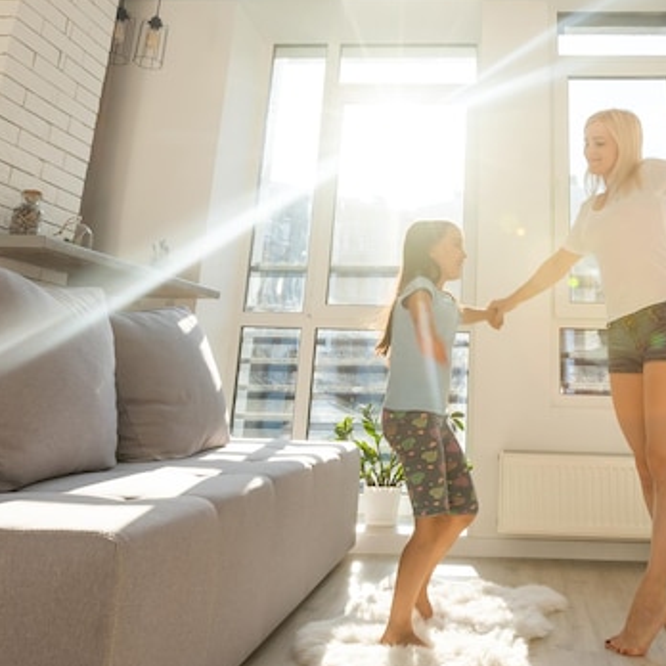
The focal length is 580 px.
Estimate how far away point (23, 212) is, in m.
2.396
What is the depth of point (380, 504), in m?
2.818
